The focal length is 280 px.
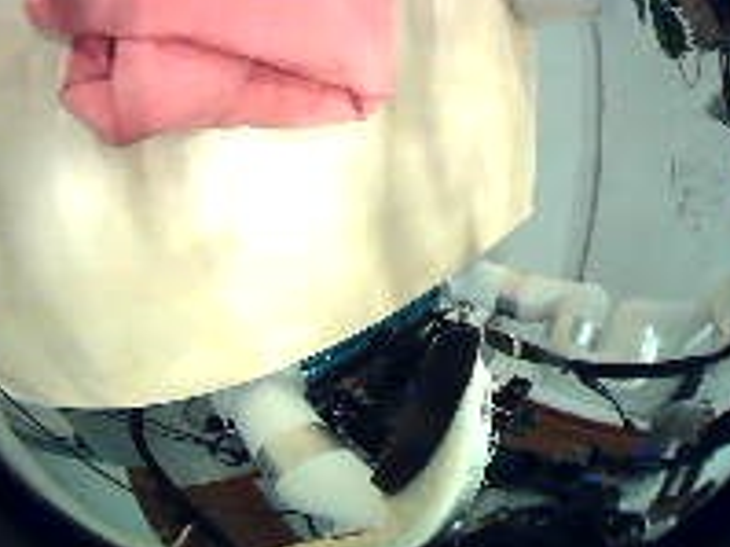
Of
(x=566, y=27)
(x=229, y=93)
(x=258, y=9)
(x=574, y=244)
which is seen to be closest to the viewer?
(x=258, y=9)

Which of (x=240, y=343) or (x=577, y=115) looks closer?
(x=240, y=343)

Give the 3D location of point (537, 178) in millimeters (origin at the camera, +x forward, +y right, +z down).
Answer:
(1080, 772, -346)

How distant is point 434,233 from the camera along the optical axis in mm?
455

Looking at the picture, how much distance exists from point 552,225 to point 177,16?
141.8cm

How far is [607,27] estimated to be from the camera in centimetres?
53.6

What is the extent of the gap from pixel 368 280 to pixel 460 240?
0.725 feet

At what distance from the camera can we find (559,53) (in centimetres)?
72.2

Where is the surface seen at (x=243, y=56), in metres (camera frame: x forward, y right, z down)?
(0.135, -0.086, -0.132)

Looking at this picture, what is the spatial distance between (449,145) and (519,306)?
33.2 centimetres

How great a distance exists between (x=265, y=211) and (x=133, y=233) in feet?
0.394

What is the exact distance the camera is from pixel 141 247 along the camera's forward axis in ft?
0.668

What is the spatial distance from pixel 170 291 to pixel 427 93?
15.24 inches

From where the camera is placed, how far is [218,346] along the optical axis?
0.296m

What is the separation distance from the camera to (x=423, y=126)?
34.3 cm

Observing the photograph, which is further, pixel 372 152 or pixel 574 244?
pixel 574 244

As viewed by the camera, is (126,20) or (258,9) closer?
(126,20)

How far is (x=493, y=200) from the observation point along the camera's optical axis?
1.852 feet

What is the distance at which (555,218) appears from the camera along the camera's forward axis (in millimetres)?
1115

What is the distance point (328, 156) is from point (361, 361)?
394 mm

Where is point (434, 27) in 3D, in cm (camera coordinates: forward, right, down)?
(27.8, 10.6, -33.4)

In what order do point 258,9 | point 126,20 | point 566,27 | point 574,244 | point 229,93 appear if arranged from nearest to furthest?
point 126,20 < point 258,9 < point 229,93 < point 566,27 < point 574,244

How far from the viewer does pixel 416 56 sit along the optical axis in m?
0.283
